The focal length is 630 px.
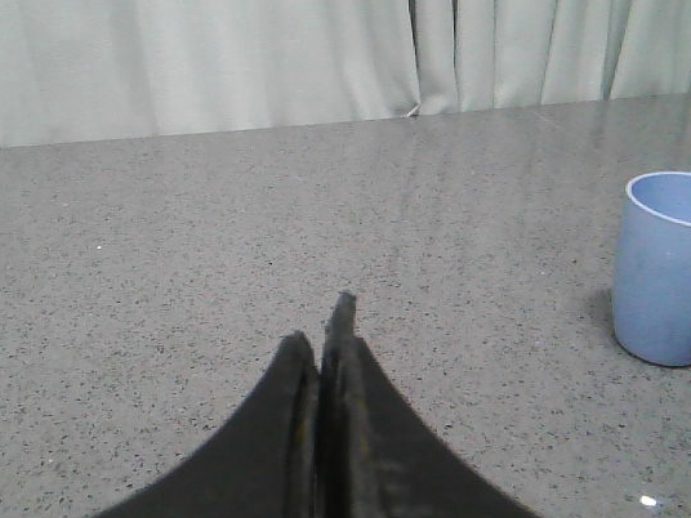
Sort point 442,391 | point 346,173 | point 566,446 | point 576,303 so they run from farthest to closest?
point 346,173, point 576,303, point 442,391, point 566,446

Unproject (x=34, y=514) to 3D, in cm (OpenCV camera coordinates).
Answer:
(-15.3, 12.5, 31.3)

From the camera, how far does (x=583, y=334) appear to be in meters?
0.438

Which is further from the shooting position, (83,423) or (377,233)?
(377,233)

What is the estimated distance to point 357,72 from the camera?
2.660 feet

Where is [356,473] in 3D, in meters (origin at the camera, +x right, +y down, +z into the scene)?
(0.001, 0.025, 0.074)

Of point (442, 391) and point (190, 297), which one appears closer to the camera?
point (442, 391)

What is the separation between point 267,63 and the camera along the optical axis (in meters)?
0.774

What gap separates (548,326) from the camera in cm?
44.5

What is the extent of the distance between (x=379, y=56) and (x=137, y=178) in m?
0.344

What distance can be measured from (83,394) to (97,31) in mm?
484

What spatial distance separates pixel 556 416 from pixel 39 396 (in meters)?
0.307

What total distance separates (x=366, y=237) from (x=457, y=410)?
216mm

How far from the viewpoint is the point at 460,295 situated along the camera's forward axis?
0.477 metres

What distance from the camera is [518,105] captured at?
881mm

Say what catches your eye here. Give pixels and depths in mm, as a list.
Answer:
- blue cup [677, 268]: 363 mm

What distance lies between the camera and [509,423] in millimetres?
367

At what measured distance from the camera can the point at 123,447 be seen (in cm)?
35.0
